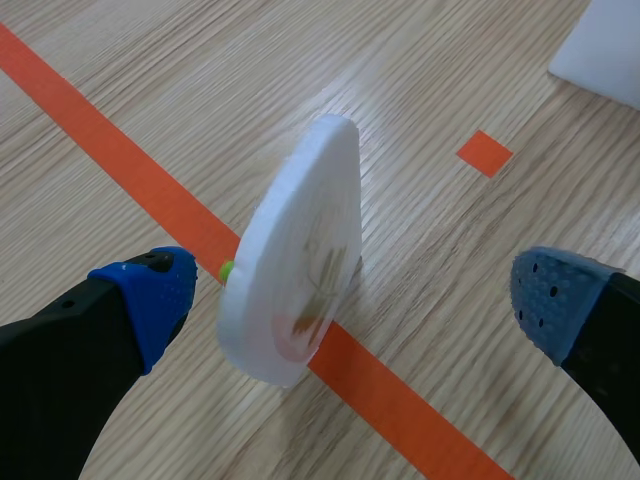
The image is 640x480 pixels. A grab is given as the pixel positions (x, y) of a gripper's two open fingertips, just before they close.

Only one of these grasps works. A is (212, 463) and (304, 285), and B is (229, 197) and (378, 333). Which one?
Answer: B

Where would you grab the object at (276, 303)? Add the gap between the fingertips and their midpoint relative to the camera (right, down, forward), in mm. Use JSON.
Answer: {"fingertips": [[241, 172], [378, 366]], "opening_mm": 64, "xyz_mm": [-5, 3, 100]}

